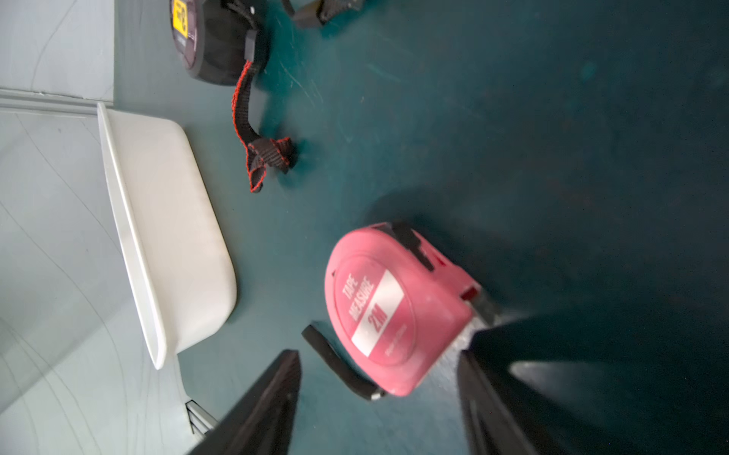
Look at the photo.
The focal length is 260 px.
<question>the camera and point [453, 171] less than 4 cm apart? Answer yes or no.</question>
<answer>No.</answer>
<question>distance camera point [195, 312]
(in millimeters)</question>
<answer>223 mm.</answer>
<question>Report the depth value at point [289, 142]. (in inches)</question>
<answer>6.1 in.</answer>
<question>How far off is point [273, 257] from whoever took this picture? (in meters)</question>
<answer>0.200 m.</answer>
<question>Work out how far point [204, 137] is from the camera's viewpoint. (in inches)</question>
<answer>10.2 in.</answer>
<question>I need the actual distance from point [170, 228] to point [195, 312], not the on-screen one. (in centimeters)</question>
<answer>7.2 cm.</answer>
